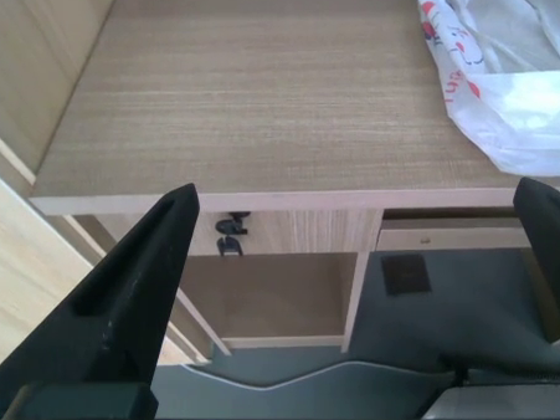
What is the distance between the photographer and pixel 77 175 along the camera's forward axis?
38.5cm

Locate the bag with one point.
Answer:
(553, 67)

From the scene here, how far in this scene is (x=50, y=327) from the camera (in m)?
0.081

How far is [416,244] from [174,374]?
0.722 meters

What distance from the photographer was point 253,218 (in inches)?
16.56

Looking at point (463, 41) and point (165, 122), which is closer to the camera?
point (463, 41)

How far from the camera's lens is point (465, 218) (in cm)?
45.1

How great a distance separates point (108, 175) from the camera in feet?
1.255

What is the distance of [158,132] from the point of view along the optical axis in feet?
1.334

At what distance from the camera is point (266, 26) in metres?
0.491

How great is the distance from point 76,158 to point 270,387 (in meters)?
0.719

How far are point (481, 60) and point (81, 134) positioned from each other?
1.261ft

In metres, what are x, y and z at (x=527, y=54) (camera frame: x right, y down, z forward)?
(0.277, -0.175, 0.433)

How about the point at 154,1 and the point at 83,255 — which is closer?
the point at 83,255

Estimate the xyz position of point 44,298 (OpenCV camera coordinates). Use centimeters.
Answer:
(-30.8, 11.7, 56.3)

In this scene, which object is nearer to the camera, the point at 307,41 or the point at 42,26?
the point at 42,26

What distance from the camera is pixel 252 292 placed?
3.150 feet

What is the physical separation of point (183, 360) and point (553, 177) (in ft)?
2.576
